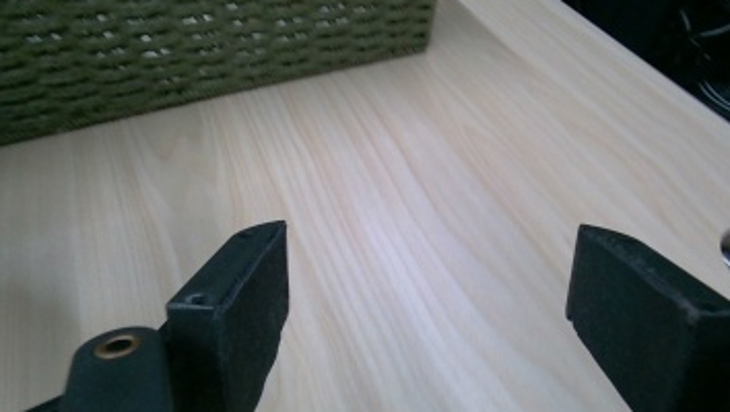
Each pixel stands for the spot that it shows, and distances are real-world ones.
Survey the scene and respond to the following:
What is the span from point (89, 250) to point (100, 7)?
127mm

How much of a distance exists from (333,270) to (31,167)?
0.624 feet

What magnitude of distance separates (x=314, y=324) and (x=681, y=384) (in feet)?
0.53

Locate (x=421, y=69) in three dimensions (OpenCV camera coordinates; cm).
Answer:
(4.2, -10.2, 33.5)

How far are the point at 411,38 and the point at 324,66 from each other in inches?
2.70

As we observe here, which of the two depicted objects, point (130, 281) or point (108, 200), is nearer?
point (130, 281)

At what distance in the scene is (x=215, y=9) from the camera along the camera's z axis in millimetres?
266

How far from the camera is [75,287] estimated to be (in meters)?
0.22

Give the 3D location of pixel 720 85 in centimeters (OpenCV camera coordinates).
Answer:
(105.7, -35.9, 128.6)

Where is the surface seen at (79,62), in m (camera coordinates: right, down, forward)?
(-0.159, -0.080, 0.258)

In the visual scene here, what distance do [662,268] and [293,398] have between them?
154 mm

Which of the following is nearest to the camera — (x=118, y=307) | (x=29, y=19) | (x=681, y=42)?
(x=118, y=307)

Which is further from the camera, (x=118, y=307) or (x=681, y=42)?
(x=681, y=42)

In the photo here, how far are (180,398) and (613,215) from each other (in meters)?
0.25

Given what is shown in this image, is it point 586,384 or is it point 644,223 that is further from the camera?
point 644,223

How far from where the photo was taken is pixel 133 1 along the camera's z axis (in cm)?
24.7

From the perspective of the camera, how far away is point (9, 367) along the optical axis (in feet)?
0.64

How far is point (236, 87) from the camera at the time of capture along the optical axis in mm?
309

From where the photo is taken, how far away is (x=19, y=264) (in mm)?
226

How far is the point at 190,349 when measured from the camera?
62 mm

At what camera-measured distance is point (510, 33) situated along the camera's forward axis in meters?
0.37

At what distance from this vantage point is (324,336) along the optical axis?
0.20 meters

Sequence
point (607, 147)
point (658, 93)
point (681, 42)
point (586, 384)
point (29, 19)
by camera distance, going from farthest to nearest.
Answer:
point (681, 42) → point (658, 93) → point (607, 147) → point (29, 19) → point (586, 384)
